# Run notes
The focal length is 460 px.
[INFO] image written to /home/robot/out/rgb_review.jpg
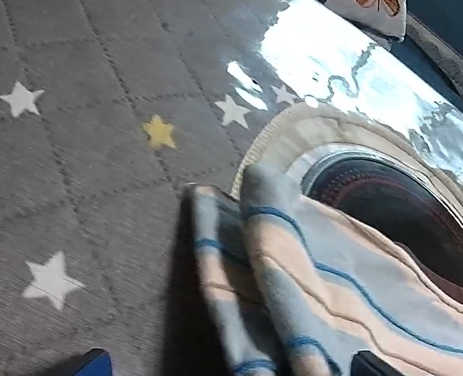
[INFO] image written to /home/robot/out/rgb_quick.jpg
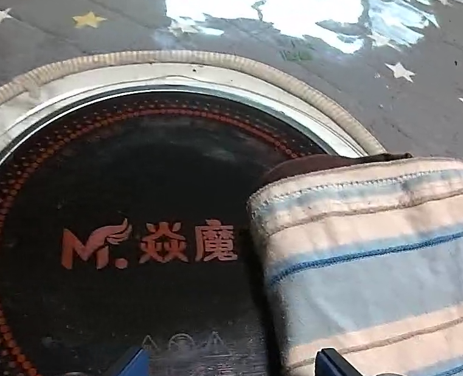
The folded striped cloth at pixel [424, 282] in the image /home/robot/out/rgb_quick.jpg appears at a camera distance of 193 mm.
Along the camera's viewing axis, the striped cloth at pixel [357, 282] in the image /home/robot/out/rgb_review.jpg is 229 mm out.
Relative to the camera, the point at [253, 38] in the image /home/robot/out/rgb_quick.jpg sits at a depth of 337 mm.
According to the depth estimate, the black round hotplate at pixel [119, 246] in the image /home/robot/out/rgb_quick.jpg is 219 mm from the camera.
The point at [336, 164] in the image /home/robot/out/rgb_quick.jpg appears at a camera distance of 228 mm.
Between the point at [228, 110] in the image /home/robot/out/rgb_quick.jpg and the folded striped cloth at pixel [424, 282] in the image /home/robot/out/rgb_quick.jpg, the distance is 160 mm.
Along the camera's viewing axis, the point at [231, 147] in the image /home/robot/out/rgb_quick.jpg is 269 mm out.
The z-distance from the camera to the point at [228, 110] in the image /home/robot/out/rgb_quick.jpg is 288 mm.
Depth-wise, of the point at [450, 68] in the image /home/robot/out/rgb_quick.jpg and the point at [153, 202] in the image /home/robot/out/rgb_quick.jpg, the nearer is the point at [153, 202] in the image /home/robot/out/rgb_quick.jpg.
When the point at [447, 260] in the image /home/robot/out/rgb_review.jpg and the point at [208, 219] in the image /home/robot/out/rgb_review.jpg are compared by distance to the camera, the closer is the point at [208, 219] in the image /home/robot/out/rgb_review.jpg.
